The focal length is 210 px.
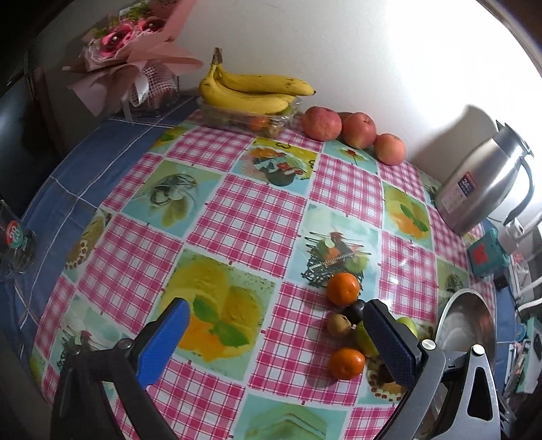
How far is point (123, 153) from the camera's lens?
28.8cm

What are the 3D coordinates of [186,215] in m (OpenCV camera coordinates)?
(-0.111, -0.029, 0.245)

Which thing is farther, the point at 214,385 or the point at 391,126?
the point at 391,126

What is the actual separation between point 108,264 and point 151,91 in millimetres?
316

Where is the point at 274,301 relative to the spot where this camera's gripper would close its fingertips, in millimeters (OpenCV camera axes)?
(0, 31, 82)

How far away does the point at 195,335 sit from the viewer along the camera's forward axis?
7.13 inches

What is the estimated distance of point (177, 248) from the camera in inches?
8.75

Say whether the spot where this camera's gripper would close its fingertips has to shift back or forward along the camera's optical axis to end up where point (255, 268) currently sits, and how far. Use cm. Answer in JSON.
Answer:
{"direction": "forward", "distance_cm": 9.6}

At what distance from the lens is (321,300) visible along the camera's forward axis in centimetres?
22.0

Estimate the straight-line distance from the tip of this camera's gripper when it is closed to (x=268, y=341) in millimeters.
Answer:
91

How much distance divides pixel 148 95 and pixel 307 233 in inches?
15.09

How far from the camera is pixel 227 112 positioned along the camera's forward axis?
0.31 meters

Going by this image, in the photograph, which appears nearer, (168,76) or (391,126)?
(168,76)

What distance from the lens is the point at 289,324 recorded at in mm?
202

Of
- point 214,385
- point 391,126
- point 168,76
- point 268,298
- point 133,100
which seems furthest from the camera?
point 391,126

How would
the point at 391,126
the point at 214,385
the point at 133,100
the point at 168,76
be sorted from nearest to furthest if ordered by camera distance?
the point at 214,385 < the point at 133,100 < the point at 168,76 < the point at 391,126

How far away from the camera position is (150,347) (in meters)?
0.06

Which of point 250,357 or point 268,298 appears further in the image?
point 268,298

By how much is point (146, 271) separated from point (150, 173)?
16.1cm

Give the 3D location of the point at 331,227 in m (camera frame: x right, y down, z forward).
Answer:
(0.076, -0.014, 0.269)

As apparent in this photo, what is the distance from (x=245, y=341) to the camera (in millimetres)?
187

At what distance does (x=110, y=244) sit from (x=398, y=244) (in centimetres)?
40.5

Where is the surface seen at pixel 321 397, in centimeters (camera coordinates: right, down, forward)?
(4.9, 16.4, 16.5)

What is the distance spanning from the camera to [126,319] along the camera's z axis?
6.77 inches

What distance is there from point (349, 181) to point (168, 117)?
0.40 meters

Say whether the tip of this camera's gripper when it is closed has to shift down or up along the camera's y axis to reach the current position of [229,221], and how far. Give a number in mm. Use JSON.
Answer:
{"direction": "up", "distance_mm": 55}

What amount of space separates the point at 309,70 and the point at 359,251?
0.36 meters
